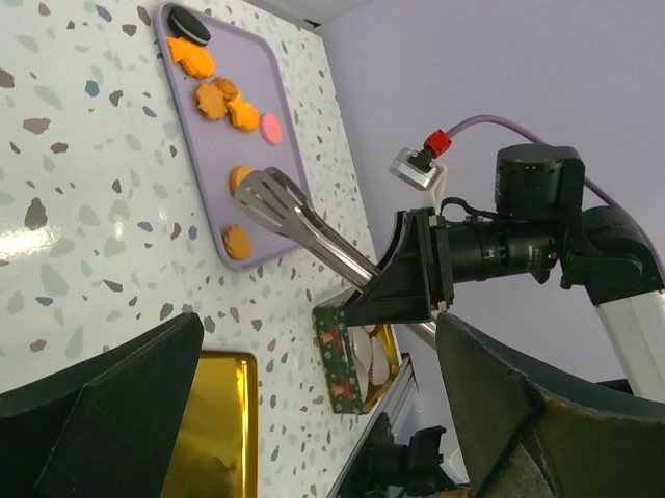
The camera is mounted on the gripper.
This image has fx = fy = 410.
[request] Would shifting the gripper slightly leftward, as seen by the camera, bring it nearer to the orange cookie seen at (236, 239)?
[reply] yes
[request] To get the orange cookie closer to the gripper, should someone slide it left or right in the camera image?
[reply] right
